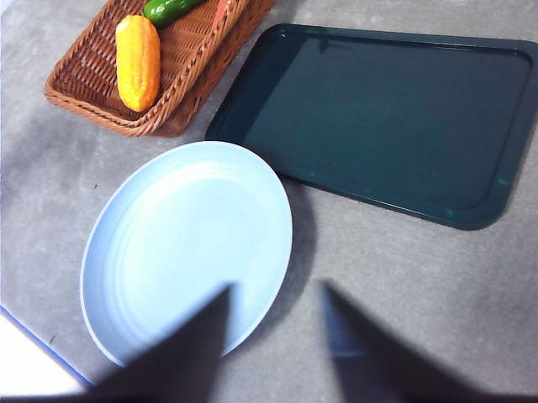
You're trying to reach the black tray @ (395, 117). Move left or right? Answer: right
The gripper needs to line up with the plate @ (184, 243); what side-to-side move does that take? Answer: 8.4 centimetres to the left
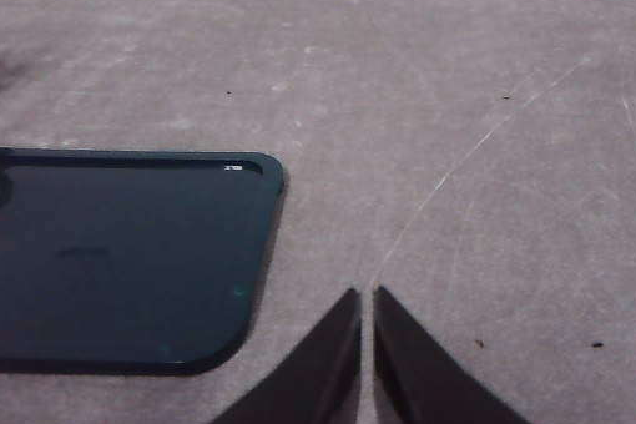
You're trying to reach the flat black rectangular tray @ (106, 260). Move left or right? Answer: left
